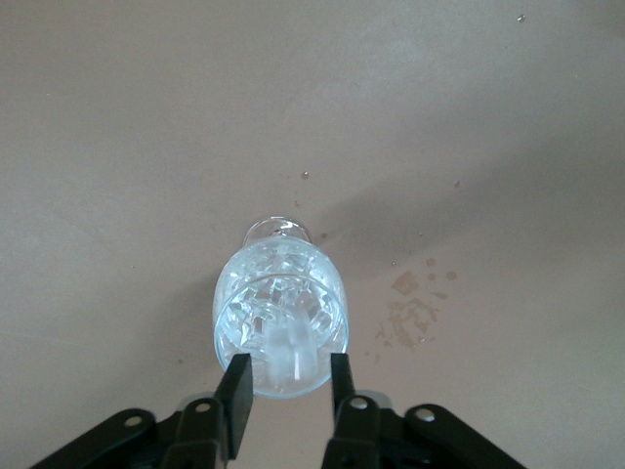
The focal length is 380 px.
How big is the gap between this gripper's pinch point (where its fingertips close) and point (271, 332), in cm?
2.8

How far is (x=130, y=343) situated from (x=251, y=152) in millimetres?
221

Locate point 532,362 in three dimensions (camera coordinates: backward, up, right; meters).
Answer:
(-0.418, -0.142, 0.243)

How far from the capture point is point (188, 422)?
108mm

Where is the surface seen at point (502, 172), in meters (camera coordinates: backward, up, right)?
(-0.379, 0.064, 0.189)

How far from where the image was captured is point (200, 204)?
1.163ft

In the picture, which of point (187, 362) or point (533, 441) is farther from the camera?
point (533, 441)

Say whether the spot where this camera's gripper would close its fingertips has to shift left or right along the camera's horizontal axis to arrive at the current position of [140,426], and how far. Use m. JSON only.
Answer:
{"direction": "left", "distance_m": 0.038}

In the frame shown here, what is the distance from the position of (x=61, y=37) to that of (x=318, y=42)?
0.730 feet

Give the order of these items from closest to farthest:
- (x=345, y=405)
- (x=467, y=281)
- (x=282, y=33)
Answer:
(x=345, y=405) → (x=282, y=33) → (x=467, y=281)

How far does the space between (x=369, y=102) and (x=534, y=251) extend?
0.766 ft

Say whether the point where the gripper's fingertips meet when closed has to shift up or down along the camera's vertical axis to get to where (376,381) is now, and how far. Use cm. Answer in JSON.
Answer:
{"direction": "down", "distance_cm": 9.6}

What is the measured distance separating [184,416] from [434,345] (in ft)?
1.118

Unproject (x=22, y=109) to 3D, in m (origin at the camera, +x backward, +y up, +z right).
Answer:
(-0.327, 0.110, -0.255)

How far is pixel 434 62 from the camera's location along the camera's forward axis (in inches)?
13.98

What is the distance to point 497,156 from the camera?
0.376 metres

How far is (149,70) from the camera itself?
1.089 feet

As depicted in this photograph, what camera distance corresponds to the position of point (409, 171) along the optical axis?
1.213 feet

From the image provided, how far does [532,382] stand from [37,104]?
57.1cm

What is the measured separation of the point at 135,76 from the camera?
13.05 inches

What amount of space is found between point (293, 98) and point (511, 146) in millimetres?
221

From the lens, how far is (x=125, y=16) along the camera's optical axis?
0.323 meters

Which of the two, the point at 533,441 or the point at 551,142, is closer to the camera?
the point at 551,142

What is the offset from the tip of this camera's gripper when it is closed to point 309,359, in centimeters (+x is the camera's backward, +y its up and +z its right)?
(-2.5, -0.2, 0.8)

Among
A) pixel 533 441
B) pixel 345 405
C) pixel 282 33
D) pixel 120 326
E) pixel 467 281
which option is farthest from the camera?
pixel 533 441

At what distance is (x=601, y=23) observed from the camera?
14.36 inches
